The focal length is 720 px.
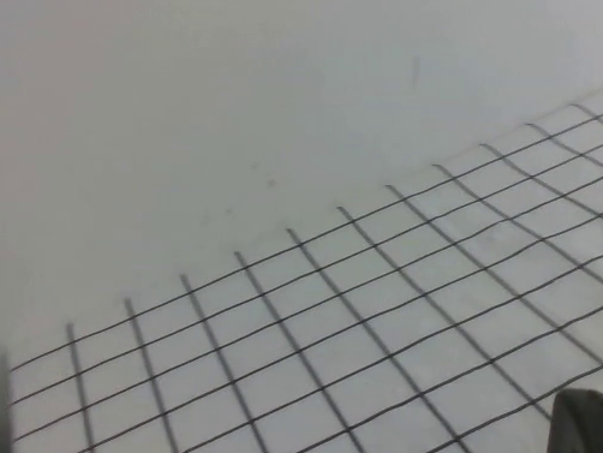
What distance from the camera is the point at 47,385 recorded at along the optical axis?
0.550m

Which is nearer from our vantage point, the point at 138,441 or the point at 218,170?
the point at 138,441

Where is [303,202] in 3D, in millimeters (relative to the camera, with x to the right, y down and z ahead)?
(2, -21, 622)

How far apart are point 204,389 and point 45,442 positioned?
11.4 cm

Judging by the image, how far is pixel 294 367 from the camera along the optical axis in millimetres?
492

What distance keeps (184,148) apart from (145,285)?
127mm

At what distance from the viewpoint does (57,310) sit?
59.1 centimetres

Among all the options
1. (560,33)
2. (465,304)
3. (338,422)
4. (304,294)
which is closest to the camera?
(338,422)

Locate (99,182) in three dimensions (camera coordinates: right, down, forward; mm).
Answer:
(-150, -33, 548)

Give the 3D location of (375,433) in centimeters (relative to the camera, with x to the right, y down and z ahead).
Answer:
(4.4, 12.2, 42.2)

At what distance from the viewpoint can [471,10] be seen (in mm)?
590

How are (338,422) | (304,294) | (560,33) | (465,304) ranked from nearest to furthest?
(338,422)
(465,304)
(304,294)
(560,33)

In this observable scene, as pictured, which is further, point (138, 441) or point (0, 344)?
point (0, 344)

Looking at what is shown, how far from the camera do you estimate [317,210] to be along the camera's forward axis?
0.631 metres

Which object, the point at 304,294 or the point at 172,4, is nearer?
the point at 172,4

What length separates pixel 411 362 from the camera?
0.465 m

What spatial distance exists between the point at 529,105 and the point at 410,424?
35.8 centimetres

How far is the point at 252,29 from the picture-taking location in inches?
20.86

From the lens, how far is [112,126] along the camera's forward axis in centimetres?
53.0

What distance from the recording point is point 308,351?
50.2cm

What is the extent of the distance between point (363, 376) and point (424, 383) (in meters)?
0.042

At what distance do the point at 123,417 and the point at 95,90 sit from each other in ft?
0.741

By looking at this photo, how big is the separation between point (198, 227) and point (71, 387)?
0.158 meters
